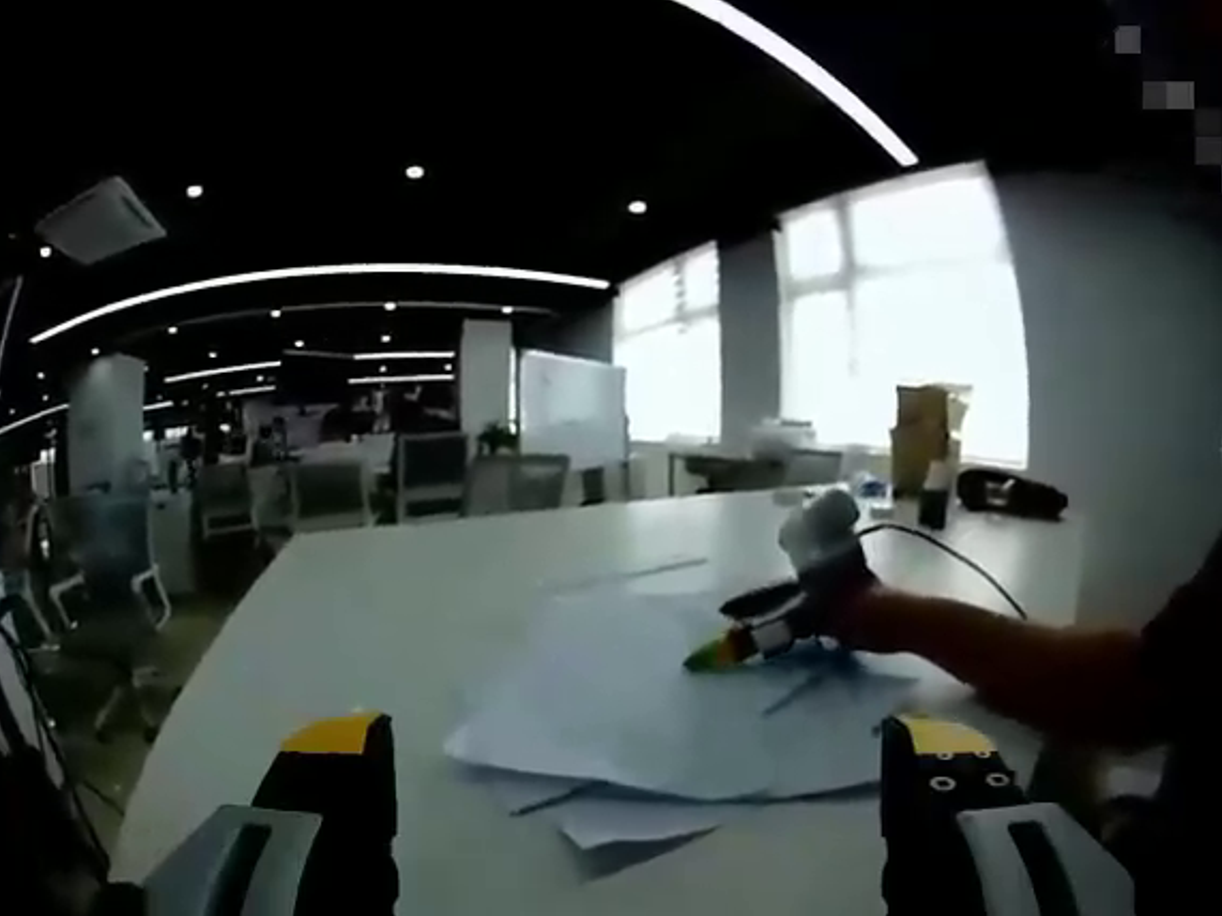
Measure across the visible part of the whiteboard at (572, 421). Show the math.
True size ≈ 57.6 cm
Endpoints: (572, 358), (572, 467)
Size in pixels = 467 - 358 = 109 px
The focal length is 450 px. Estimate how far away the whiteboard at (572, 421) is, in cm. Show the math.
Distance = focal length × true size / size in pixels = 450 × 57.6 / 109 = 237.8 cm
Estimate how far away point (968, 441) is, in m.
1.923
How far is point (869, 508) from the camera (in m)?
1.187
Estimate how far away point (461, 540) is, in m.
0.856
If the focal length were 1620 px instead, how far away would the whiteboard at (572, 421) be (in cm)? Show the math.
Distance = focal length × true size / size in pixels = 1620 × 57.6 / 109 = 856.1 cm
